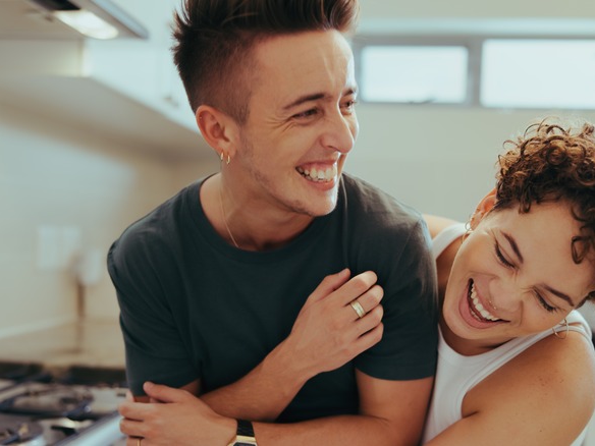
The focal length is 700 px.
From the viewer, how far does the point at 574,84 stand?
289 centimetres

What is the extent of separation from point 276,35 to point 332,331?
0.45 metres

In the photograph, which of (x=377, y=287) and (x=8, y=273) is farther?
(x=8, y=273)

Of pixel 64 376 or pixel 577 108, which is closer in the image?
pixel 64 376

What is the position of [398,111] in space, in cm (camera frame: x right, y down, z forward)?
(42, -46, 289)

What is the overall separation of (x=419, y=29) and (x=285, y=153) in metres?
2.11

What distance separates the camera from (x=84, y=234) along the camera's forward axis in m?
2.45

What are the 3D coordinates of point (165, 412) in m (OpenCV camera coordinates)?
(-0.21, 0.31, 1.14)

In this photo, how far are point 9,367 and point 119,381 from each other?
0.26 meters

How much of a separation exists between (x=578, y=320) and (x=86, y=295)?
1774 millimetres

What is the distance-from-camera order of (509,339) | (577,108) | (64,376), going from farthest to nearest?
(577,108)
(64,376)
(509,339)

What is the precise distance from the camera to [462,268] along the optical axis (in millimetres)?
1134

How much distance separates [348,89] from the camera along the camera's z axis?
3.48ft

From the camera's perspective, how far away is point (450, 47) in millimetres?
2994

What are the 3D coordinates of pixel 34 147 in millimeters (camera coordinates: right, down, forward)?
(-775, -224, 2113)

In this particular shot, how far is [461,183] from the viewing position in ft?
9.13

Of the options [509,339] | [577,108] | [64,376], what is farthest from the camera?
[577,108]

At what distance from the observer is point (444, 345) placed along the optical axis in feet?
3.95

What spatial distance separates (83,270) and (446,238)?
4.95 ft

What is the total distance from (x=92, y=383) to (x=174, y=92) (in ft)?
2.64

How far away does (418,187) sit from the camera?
282cm

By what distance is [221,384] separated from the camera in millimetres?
1264
